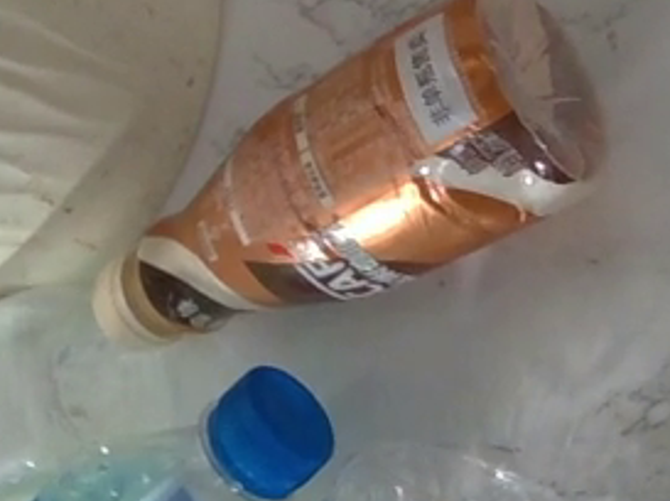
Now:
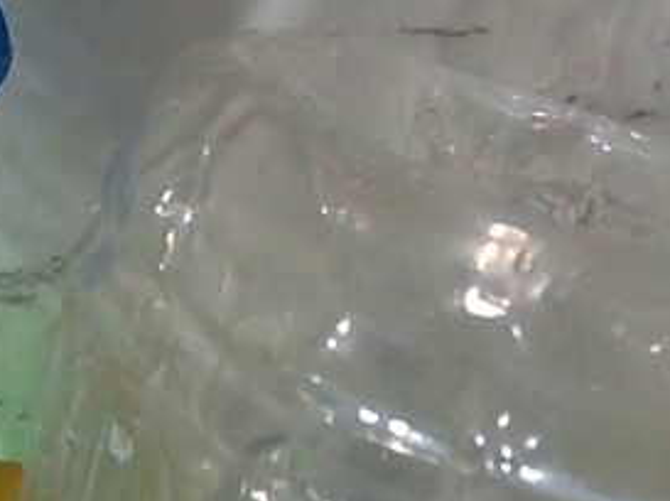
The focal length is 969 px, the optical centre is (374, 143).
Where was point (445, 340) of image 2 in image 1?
out of view
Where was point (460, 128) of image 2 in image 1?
[507, 491]
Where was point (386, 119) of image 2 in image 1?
[478, 483]
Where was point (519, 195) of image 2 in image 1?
out of view
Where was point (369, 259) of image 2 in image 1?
out of view
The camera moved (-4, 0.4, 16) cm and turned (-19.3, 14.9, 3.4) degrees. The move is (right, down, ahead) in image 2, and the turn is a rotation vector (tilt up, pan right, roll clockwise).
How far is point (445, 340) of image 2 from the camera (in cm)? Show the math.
In image 1: out of view, so can't triangulate
Depth by eye ≈ 10.3 cm
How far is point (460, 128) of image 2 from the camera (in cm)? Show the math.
In image 1: (507, 491)
Lens distortion: small
With the camera's turn undone = (507, 491) rotated by (19.3, -14.9, -3.4) degrees = (261, 148)
Shift in x = 261 − 460 = -199 px
Pixels from centre = 261 − 374 = -113 px
Depth = (focal length × move right − pixels from centre × move ahead) ÷ shift = (969 × (-4) − (-113) × 16) ÷ (-199) = (-3876 − (-1808)) ÷ (-199) = -2068 ÷ (-199) = 10.4 cm
